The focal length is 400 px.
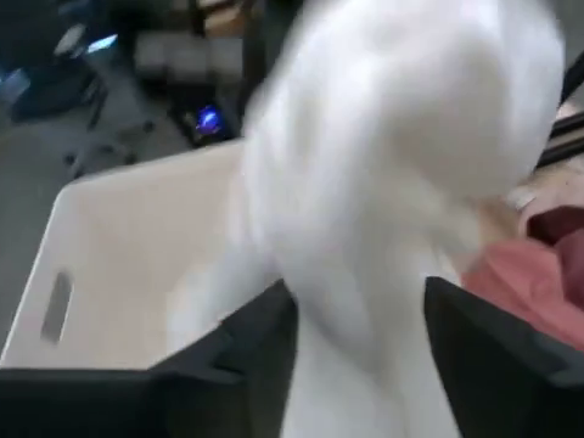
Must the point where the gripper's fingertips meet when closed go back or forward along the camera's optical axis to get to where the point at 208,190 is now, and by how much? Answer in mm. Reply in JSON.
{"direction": "forward", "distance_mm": 407}

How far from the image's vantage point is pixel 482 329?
6.9cm

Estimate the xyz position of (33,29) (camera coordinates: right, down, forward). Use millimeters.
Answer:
(-1494, -1099, 2414)

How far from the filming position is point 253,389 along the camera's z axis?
0.203 ft

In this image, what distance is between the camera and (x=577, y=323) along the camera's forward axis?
0.36 metres

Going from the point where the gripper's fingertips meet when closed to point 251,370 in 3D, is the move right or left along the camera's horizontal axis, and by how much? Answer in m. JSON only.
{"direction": "left", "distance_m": 0.026}

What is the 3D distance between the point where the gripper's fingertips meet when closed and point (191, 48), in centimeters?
14.8

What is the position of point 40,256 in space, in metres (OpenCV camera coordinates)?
(-0.244, 0.036, 0.403)

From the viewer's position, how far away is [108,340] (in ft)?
1.49

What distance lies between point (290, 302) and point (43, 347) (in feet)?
1.19

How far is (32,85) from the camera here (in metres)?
2.62

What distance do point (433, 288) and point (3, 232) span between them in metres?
3.16

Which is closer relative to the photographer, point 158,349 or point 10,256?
point 158,349

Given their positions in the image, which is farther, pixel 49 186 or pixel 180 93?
pixel 49 186

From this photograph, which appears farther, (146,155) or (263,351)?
(146,155)

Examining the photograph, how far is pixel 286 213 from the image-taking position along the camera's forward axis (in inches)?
4.33

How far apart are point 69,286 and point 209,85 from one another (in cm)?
32.3

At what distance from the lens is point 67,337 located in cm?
39.4

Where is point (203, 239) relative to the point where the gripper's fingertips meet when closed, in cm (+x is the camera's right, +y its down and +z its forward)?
(-14.0, 0.8, 44.7)

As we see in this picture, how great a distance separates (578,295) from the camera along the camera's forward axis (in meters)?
0.37

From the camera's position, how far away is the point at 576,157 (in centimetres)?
56.2

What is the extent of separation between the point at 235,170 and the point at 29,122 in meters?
2.52

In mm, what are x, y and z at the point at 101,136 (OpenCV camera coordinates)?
(-1359, -590, 2948)

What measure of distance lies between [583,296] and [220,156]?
426 mm

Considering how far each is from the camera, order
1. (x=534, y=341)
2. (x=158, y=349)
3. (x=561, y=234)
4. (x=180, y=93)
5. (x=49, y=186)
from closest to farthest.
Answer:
(x=534, y=341)
(x=180, y=93)
(x=561, y=234)
(x=158, y=349)
(x=49, y=186)

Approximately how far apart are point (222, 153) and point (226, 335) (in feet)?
1.44

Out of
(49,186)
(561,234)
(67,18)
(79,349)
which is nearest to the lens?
(79,349)
